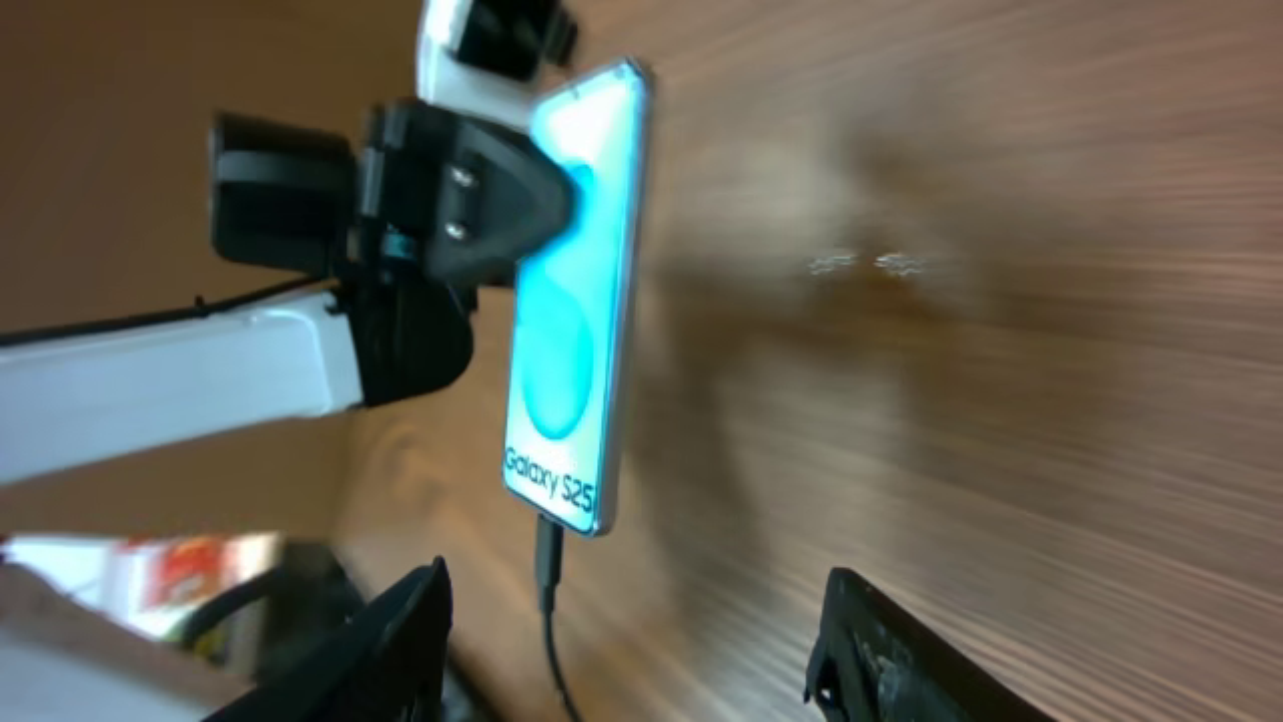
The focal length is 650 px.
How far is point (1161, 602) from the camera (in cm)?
20.2
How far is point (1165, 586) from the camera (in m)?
0.201
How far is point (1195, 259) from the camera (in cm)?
20.6
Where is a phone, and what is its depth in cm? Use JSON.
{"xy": [590, 123], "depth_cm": 20.3}
